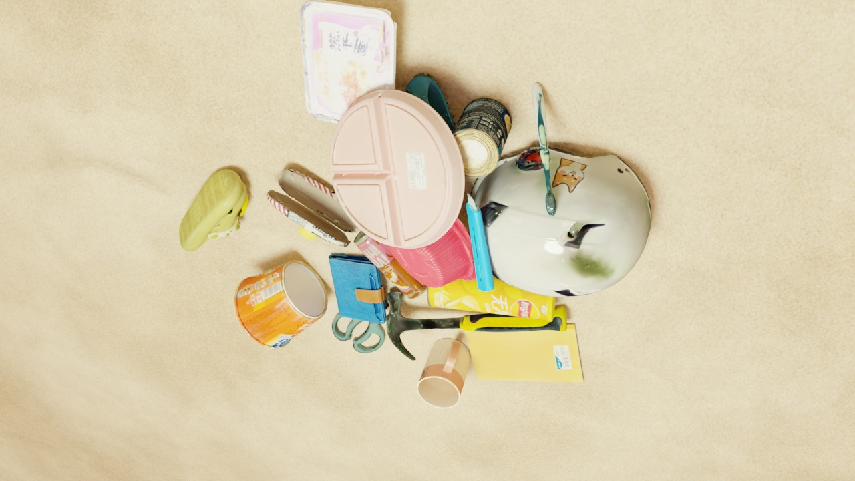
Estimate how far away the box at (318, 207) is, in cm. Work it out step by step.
Opposite edges: (278, 178), (358, 232)
True span parallel to the image plane ≈ 16.4 cm
Apparent span = √((358 - 278)² + (232 - 178)²) = 97 px
Focal length ≈ 610 px
Distance from the camera = focal length · true span / apparent span = 610 · 16.4 / 97 = 103.1 cm
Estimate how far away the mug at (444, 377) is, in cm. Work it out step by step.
Opposite edges: (455, 339), (433, 406)
True span parallel to the image plane ≈ 13.2 cm
Apparent span = √((455 - 433)² + (406 - 339)²) = 71 px
Distance from the camera = focal length · true span / apparent span = 610 · 13.2 / 71 = 113.4 cm
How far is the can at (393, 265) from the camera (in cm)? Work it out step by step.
Opposite edges: (356, 235), (419, 295)
True span parallel to the image plane ≈ 15.1 cm
Apparent span = √((419 - 356)² + (295 - 235)²) = 87 px
Distance from the camera = focal length · true span / apparent span = 610 · 15.1 / 87 = 105.9 cm
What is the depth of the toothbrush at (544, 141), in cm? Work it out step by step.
Opposite edges: (537, 82), (551, 216)
True span parallel to the image plane ≈ 18.1 cm
Apparent span = √((551 - 537)² + (216 - 82)²) = 135 px
Distance from the camera = focal length · true span / apparent span = 610 · 18.1 / 135 = 81.8 cm
